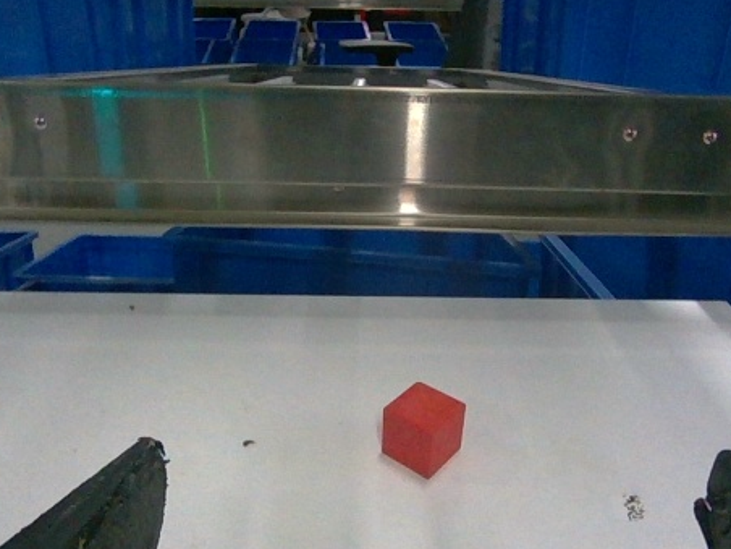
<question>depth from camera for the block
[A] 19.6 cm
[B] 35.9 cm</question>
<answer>B</answer>
